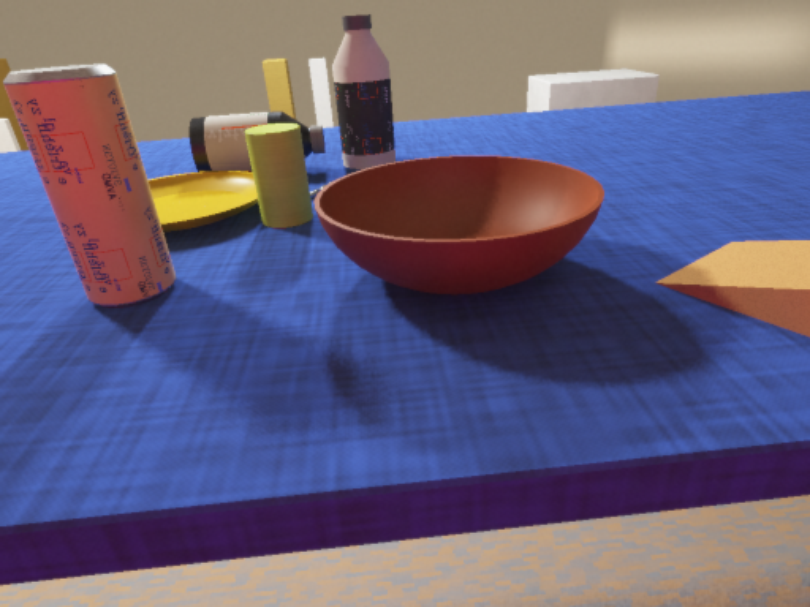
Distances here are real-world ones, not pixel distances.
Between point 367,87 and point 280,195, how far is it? 20 cm
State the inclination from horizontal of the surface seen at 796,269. 18°
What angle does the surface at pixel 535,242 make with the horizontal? 76°
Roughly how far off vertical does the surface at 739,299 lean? 0°
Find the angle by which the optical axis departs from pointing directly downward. 62°
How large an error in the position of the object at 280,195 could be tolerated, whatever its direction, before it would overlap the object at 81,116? 10 cm
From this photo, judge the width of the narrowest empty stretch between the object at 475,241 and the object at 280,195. 7 cm
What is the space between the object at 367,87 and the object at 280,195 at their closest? 15 cm
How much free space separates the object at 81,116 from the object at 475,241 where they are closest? 10 cm
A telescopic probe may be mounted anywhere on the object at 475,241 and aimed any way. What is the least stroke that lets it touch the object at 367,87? 20 cm
